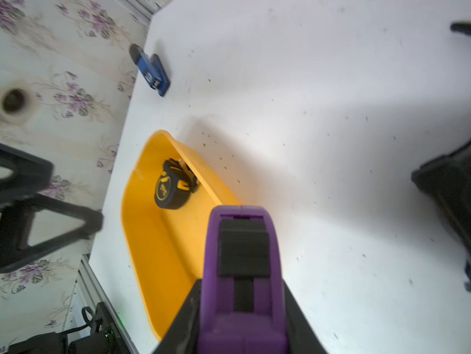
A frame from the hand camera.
please estimate depth for the black tape measure at [175, 187]
[mm] Return JSON.
Answer:
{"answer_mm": 300}
How wide should I open the fingers to get around the black tape measure at [175, 187]? [mm] Return JSON.
Answer:
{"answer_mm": 63}
